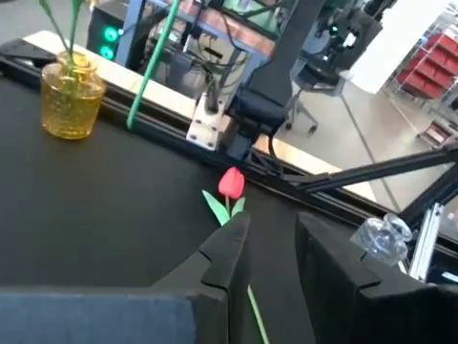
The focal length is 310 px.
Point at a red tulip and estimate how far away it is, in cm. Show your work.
Position in the image: (232, 182)
Edge pixels: (220, 179), (244, 185)
Apparent size = √((244 - 220)² + (185 - 179)²) = 25 px
Physical size ≈ 3.6 cm
Depth = focal length × physical size / apparent size = 310 × 3.6 / 25 = 44.6 cm
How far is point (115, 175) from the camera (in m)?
0.40
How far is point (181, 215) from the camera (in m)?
0.40
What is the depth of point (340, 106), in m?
4.33
